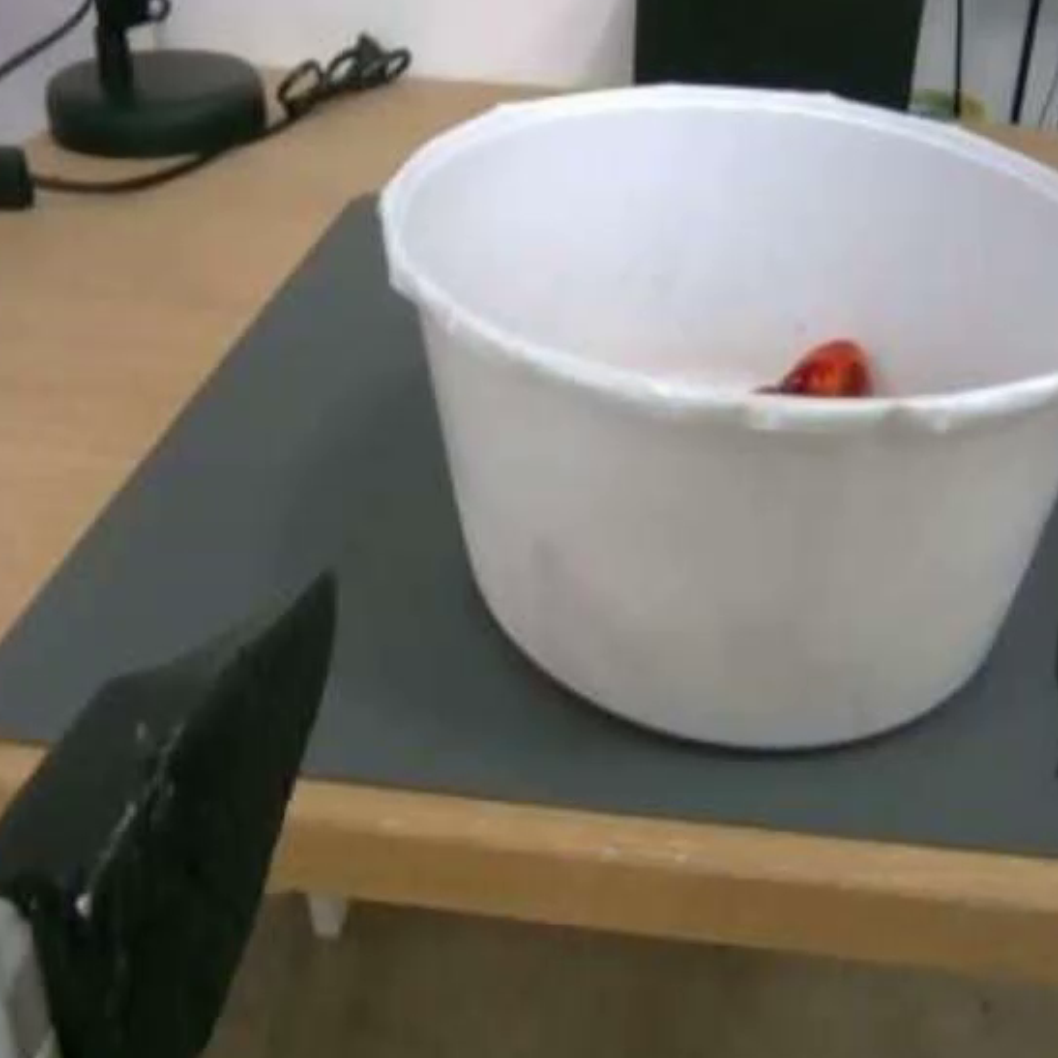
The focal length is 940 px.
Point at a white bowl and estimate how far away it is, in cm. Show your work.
Pixel: (739, 565)
Edge pixels: (381, 209), (1033, 544)
Size in the image = √((1033 − 381)² + (544 − 209)²) = 733 px
True size ≈ 20.2 cm
Depth = focal length × true size / size in the image = 940 × 20.2 / 733 = 25.9 cm
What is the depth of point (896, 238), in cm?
37.0
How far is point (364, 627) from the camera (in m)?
0.314
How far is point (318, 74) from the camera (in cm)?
72.9
